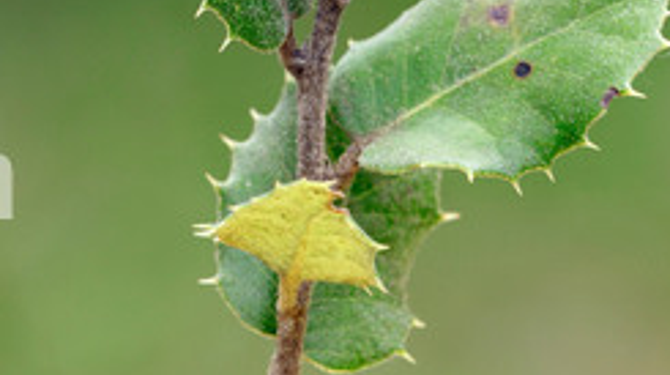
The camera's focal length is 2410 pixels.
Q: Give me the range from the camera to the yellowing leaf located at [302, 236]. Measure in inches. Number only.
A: 8.6
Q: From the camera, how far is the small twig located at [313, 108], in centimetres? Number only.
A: 22.0
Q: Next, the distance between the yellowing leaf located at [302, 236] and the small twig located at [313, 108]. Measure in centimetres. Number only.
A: 1.2
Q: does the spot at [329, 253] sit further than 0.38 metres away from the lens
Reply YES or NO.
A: NO
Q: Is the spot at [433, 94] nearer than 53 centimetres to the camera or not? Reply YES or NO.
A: YES
